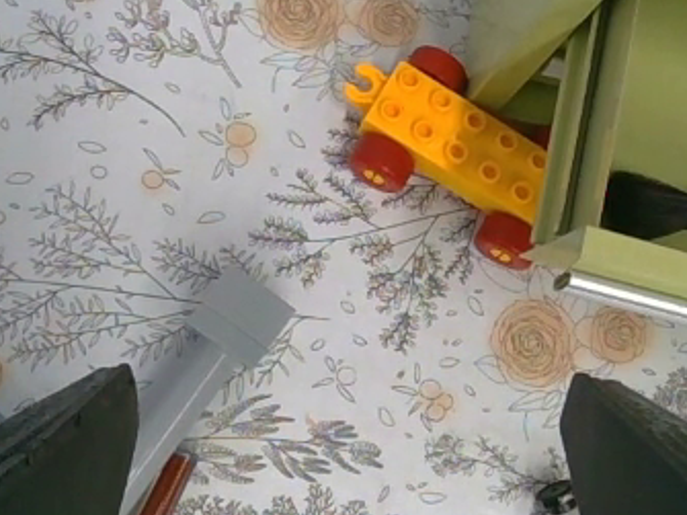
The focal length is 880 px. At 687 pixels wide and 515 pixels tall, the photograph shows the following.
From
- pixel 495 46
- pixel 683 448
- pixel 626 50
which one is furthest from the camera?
pixel 495 46

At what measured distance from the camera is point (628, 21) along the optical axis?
274mm

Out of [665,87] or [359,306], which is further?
[359,306]

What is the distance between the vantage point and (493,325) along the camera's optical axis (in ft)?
1.267

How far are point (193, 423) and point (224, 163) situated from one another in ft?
0.368

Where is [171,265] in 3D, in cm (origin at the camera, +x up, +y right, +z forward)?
(-0.4, -7.2, 37.0)

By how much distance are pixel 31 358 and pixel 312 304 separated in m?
0.116

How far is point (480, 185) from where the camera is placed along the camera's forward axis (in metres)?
0.369

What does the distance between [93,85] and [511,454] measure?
23.9 cm

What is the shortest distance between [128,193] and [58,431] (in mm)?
272

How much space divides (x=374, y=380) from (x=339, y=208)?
0.076 meters

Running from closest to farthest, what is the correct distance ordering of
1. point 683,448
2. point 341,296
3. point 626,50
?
point 683,448
point 626,50
point 341,296

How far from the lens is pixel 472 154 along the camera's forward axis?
370 mm

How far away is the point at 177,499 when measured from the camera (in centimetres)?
34.8

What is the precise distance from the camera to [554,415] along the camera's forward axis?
0.382 metres

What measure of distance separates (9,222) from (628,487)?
12.08 inches

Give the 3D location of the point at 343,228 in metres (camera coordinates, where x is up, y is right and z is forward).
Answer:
(0.012, 0.000, 0.384)

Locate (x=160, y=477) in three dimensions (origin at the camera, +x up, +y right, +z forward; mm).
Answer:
(-87, -72, 346)

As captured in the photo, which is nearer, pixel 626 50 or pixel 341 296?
pixel 626 50

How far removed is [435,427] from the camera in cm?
37.4

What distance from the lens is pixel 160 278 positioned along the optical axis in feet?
1.210

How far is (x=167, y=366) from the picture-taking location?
1.184ft

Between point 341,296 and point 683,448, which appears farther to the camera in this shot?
point 341,296
